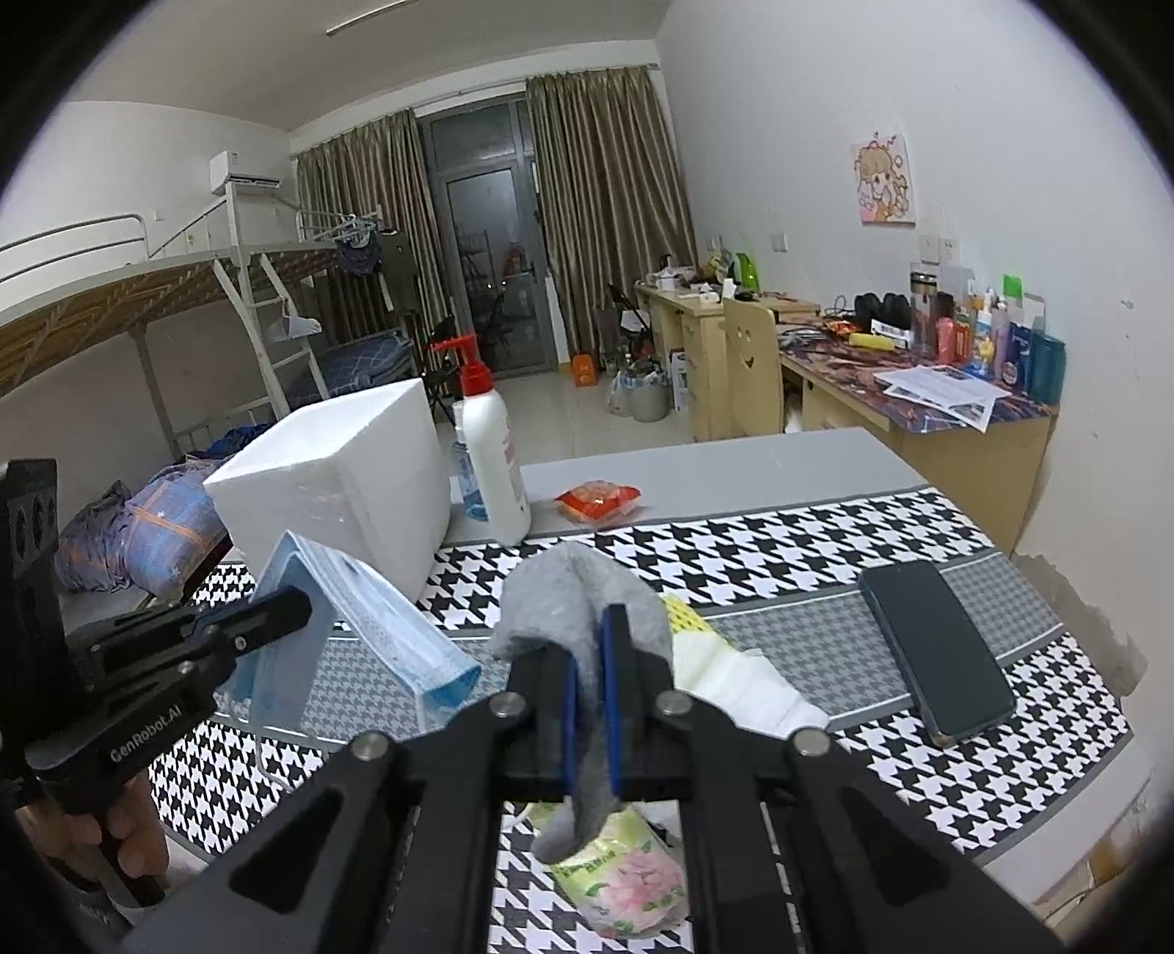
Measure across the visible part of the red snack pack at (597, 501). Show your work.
True span ≈ 7.3 cm
Opposite edges: (565, 515), (634, 487)
Span in the image = sqrt((634 - 565)^2 + (515 - 487)^2) = 74 px
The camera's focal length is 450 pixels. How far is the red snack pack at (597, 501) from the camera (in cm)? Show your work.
Depth = focal length * true span / span in the image = 450 * 7.3 / 74 = 44.4 cm
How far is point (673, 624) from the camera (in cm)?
29.5
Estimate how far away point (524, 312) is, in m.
3.724
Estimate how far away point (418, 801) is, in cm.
6.2
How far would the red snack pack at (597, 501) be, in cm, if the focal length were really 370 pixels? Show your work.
Depth = focal length * true span / span in the image = 370 * 7.3 / 74 = 36.5 cm
